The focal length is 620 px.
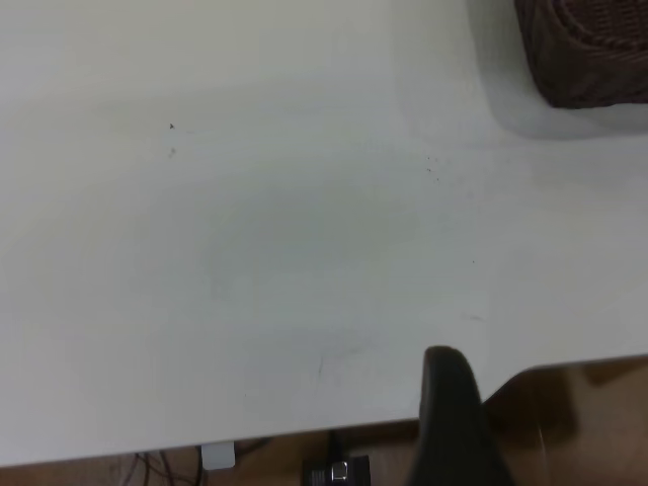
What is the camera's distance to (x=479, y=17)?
507 mm

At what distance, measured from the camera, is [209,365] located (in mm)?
410

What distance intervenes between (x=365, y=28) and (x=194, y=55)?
0.449 feet

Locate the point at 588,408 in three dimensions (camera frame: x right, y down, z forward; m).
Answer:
(0.502, 0.309, 1.219)

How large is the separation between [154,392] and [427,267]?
0.660 feet

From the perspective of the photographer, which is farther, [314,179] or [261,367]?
[314,179]

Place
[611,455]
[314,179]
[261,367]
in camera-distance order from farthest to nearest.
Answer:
[611,455], [314,179], [261,367]

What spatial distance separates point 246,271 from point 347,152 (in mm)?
118

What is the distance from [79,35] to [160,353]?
26.5 cm

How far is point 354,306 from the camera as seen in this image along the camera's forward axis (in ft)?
1.392

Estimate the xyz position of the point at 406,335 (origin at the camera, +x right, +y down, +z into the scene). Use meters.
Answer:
(0.051, 0.058, 0.418)

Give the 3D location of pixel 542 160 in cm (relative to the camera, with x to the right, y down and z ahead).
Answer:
(15.7, -6.7, 46.5)

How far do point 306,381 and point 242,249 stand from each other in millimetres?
103

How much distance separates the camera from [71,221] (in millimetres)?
441

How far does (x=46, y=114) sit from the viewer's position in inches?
18.47

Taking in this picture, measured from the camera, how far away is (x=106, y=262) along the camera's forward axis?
0.432 meters

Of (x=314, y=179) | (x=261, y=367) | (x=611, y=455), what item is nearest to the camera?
(x=261, y=367)

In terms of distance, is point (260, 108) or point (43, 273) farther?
point (260, 108)

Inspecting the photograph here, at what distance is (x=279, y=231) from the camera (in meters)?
0.442

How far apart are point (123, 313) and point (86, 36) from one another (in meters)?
0.229

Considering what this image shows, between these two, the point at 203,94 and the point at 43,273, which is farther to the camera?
the point at 203,94

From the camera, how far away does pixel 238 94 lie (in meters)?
0.479

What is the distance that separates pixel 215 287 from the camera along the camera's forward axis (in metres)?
0.428
